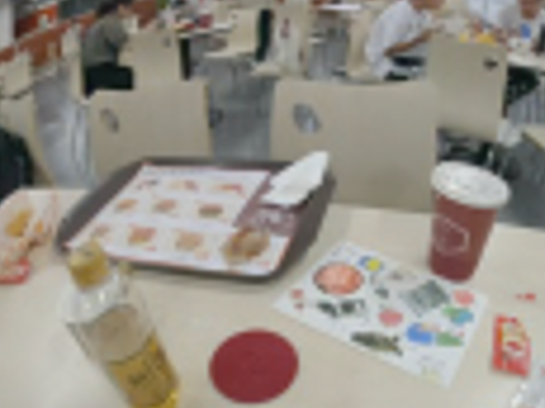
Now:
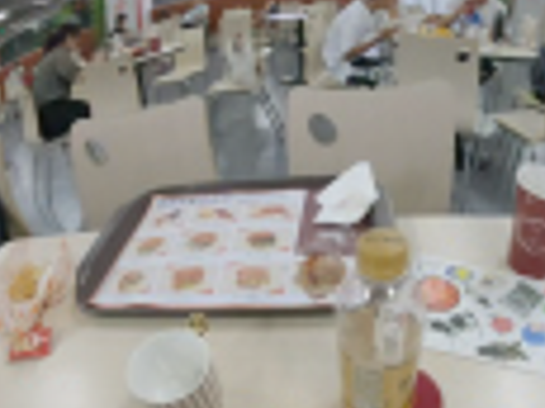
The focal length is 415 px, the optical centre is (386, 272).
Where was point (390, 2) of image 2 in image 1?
[436, 3]
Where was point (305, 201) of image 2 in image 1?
[262, 182]
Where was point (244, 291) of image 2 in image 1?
[178, 252]
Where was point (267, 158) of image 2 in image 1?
hidden
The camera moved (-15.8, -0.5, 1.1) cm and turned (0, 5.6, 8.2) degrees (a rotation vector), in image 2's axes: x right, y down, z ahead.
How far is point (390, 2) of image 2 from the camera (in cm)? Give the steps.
In image 1: (436, 3)
Lens distortion: too large to triangulate
Depth by eye: about 196.5 cm
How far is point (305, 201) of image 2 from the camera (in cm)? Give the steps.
In image 1: (262, 182)
Lens distortion: too large to triangulate
Depth by eye: about 60.6 cm
